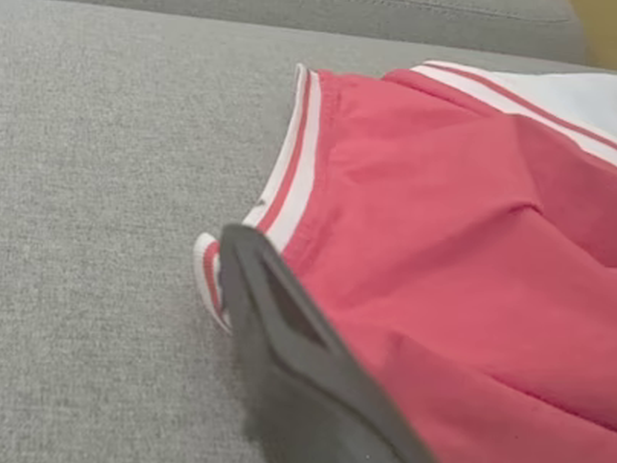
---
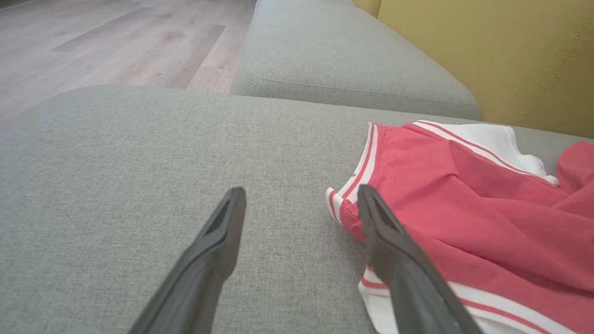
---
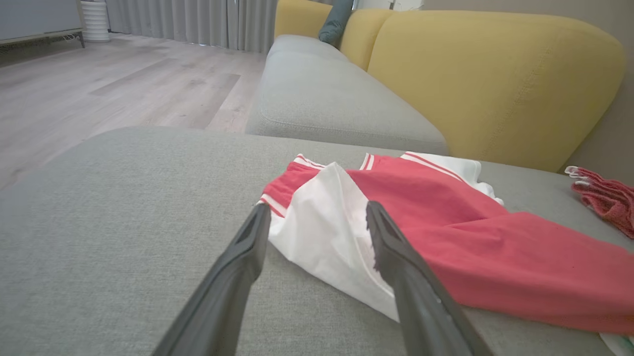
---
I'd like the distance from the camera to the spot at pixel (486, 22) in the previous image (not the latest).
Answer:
Approximately 695 mm.
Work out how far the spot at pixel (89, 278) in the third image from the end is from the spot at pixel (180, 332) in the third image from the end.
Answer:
Best guess: 32 mm.
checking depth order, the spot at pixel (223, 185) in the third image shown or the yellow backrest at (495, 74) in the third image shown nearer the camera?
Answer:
The nearer one is the spot at pixel (223, 185) in the third image shown.
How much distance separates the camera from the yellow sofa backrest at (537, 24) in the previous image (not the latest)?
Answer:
The depth is 555 mm.
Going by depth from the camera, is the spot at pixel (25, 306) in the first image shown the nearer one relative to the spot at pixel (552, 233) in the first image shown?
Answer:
yes
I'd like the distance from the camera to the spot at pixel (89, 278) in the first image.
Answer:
219 mm, roughly.
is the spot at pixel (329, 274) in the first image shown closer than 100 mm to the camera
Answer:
no
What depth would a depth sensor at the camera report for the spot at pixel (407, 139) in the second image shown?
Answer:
Around 297 mm.
